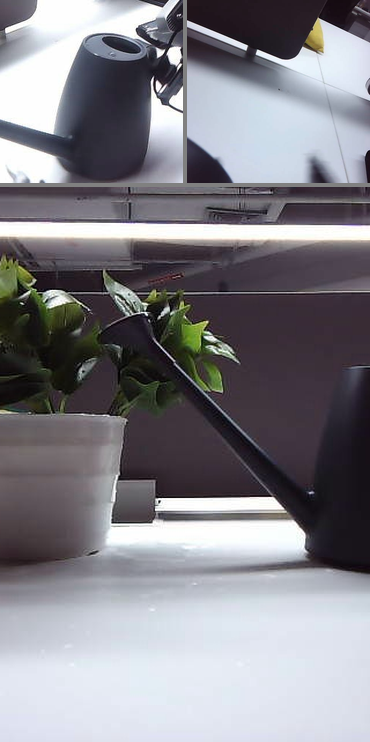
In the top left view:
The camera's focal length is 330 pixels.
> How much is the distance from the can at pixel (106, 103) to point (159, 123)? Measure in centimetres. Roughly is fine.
19 cm
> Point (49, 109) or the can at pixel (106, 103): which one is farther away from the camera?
point (49, 109)
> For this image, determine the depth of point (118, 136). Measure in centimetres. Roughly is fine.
43 cm
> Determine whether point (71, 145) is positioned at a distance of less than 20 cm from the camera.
no
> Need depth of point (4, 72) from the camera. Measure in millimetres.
626 mm
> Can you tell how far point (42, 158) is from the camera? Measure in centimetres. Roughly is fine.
48 cm
